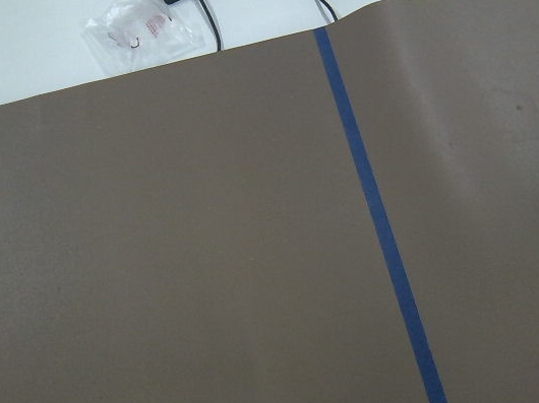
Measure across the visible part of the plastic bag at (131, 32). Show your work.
Physical size ~ 10.7 cm
Opposite edges: (88, 45), (180, 19)
Apparent size = sqrt((180 - 88)**2 + (45 - 19)**2) = 96 px
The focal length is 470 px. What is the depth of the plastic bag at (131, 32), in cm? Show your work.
Depth = focal length * physical size / apparent size = 470 * 10.7 / 96 = 52.4 cm
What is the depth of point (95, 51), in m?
0.528
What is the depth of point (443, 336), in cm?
29.0
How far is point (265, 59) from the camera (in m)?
0.375
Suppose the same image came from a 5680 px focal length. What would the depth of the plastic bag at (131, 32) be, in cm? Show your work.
Depth = focal length * physical size / apparent size = 5680 * 10.7 / 96 = 633.1 cm
